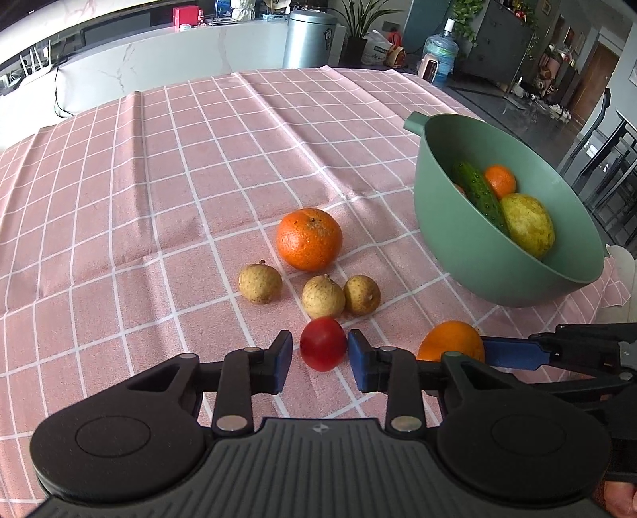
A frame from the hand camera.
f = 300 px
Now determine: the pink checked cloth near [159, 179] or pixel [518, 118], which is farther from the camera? Pixel [518, 118]
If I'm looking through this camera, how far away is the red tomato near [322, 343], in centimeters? Around 15.2 cm
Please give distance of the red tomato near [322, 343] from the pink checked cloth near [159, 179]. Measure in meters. Around 0.209 m
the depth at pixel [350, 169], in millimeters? Around 284 mm
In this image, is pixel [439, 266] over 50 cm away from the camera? No
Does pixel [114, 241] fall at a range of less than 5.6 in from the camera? No
